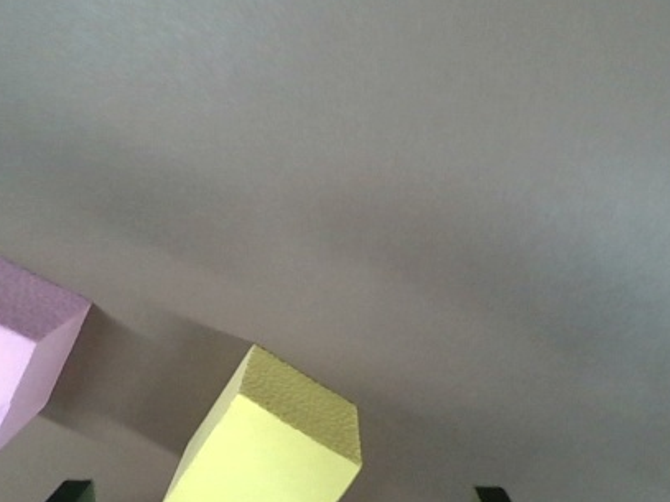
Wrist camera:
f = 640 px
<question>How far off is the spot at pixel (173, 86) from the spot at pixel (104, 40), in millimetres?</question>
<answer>35 mm.</answer>
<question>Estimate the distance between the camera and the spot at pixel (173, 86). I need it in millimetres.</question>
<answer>282 mm.</answer>
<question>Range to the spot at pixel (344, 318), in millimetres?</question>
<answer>304 mm.</answer>
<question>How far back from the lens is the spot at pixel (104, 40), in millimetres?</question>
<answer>278 mm.</answer>
